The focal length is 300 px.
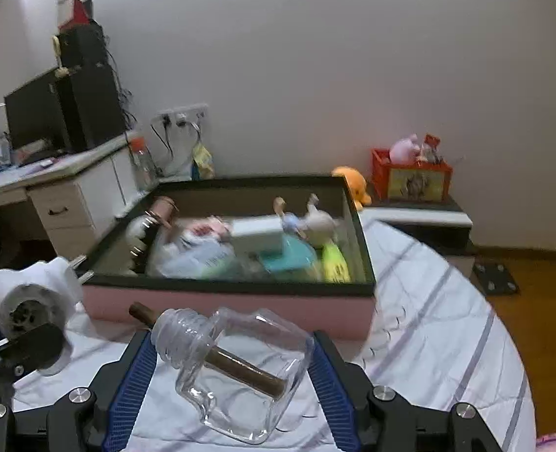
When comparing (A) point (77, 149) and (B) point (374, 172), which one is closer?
(A) point (77, 149)

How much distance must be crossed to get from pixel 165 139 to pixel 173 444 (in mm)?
1396

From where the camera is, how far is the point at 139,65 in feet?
3.868

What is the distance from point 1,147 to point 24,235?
78.3 cm

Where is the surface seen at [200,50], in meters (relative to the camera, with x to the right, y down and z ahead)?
(-0.302, -0.786, 1.145)

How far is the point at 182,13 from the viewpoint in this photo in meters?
1.057

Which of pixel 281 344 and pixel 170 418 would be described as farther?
pixel 170 418

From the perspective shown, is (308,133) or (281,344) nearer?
(281,344)

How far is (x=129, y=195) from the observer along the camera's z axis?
1258mm

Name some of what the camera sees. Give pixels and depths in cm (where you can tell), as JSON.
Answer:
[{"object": "pink box", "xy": [333, 316], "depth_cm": 22.5}, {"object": "clear glass bottle", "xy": [245, 375]}]

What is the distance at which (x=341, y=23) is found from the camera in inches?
41.44

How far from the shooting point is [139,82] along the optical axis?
121.7cm

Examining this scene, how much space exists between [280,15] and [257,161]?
2.267 feet

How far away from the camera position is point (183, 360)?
9.8cm

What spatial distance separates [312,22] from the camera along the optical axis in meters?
1.063

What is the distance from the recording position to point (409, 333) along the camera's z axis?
0.232m

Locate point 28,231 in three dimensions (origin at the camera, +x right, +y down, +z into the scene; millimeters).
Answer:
(-1899, -11, 1755)

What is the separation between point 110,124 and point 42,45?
804 mm
